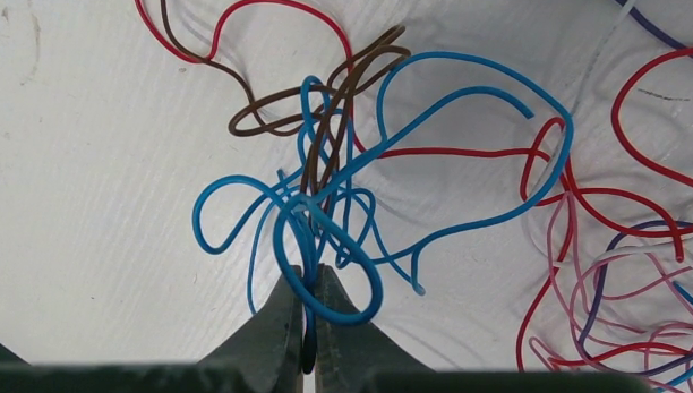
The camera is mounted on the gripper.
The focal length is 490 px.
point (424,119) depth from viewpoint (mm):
174
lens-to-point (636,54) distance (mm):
149
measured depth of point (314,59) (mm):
175
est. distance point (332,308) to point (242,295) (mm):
142
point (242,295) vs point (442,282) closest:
point (442,282)
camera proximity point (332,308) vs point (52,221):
point (332,308)
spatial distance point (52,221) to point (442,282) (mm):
203
